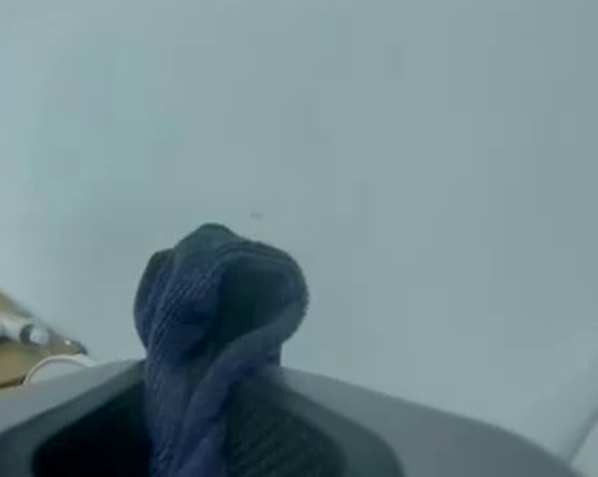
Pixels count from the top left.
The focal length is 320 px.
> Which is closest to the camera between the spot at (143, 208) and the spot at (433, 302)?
The spot at (433, 302)
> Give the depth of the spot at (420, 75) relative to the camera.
Approximately 44.8 centimeters
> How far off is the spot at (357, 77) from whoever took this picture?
Approximately 46.8 centimeters
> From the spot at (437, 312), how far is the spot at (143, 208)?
Approximately 53.3 centimeters
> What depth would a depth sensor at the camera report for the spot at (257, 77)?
Approximately 50.2 centimeters
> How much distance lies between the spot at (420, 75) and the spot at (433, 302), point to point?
Approximately 31.9 centimeters
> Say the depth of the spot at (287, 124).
Approximately 49.7 centimeters
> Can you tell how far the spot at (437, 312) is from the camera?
Approximately 46.5 centimeters
